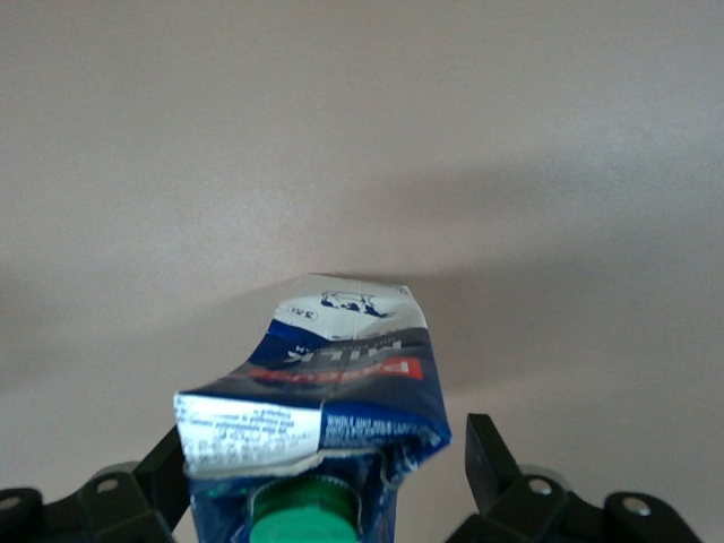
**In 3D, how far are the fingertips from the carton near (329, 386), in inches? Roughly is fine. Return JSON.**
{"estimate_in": 2}

